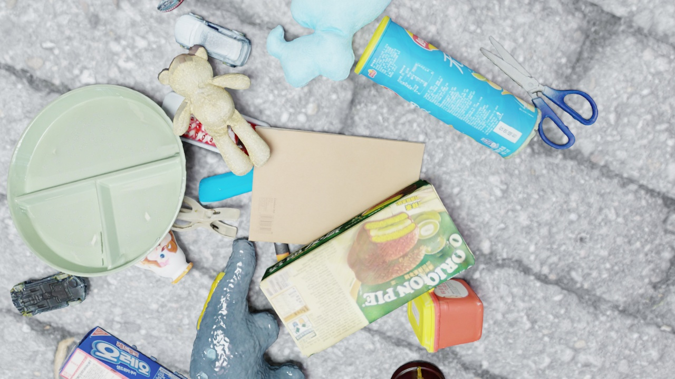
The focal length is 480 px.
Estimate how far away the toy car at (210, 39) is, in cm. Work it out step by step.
Edges: (174, 25), (249, 55)
Physical span parallel to the image plane ~ 9.5 cm
Span in the image = sqrt((249 - 174)**2 + (55 - 25)**2) = 81 px
Distance = focal length * physical span / span in the image = 480 * 9.5 / 81 = 56.3 cm
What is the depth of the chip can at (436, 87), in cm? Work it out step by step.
Edges: (369, 43), (533, 137)
Physical span parallel to the image plane ~ 21.9 cm
Span in the image = sqrt((533 - 369)**2 + (137 - 43)**2) = 189 px
Distance = focal length * physical span / span in the image = 480 * 21.9 / 189 = 55.6 cm
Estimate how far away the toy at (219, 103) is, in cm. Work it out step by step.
Edges: (197, 45), (235, 174)
Physical span parallel to the image plane ~ 15.6 cm
Span in the image = sqrt((235 - 197)**2 + (174 - 45)**2) = 134 px
Distance = focal length * physical span / span in the image = 480 * 15.6 / 134 = 55.9 cm
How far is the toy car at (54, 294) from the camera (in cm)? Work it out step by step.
Edges: (12, 302), (88, 282)
Physical span parallel to the image plane ~ 10.6 cm
Span in the image = sqrt((88 - 12)**2 + (302 - 282)**2) = 79 px
Distance = focal length * physical span / span in the image = 480 * 10.6 / 79 = 64.4 cm
